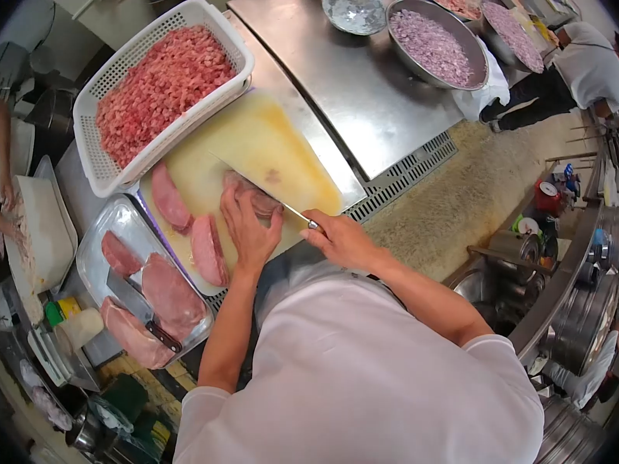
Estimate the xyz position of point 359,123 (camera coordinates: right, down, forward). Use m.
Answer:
(0.117, -0.253, 0.506)

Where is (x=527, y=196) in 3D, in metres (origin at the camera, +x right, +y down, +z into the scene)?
(2.016, -0.309, 1.471)

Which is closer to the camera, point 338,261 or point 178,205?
point 338,261

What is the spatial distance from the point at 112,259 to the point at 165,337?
250 mm

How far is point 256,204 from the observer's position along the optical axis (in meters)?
0.45

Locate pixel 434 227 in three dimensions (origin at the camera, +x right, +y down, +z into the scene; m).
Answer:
(0.825, -0.023, 1.412)

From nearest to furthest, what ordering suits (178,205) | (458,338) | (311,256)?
1. (458,338)
2. (178,205)
3. (311,256)

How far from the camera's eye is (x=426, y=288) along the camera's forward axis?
33.5cm

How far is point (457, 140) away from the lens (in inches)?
54.62

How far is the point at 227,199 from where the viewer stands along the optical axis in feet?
1.35

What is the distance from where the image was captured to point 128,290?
1.677ft

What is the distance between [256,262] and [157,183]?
290 mm

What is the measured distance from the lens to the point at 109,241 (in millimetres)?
465

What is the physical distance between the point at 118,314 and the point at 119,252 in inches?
7.84

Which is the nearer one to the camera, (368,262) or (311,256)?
(368,262)

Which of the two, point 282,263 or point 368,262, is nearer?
point 368,262

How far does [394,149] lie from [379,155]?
0.04m

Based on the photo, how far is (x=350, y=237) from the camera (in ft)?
1.22

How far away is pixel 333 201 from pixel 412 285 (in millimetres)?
232

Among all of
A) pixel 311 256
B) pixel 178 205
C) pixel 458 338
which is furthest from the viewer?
pixel 311 256

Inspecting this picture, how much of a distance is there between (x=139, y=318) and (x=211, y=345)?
336mm

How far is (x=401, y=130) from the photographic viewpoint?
50.8 cm

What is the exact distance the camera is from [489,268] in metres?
1.20
